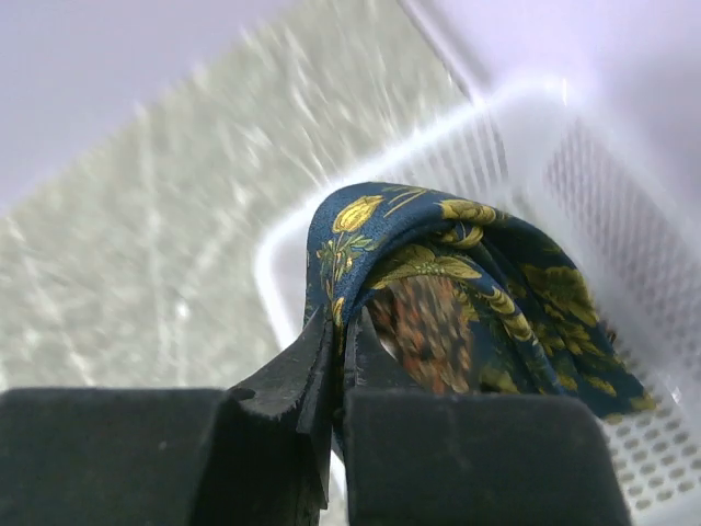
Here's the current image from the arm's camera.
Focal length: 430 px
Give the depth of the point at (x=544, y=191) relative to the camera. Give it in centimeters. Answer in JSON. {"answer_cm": 36.6}
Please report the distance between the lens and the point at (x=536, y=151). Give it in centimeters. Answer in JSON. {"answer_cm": 33.9}
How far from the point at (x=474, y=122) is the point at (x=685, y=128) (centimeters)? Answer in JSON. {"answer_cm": 12.3}
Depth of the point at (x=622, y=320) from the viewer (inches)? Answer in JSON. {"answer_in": 13.1}
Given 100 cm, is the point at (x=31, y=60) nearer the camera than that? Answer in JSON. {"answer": true}
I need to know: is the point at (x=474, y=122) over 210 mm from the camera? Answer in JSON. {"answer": true}
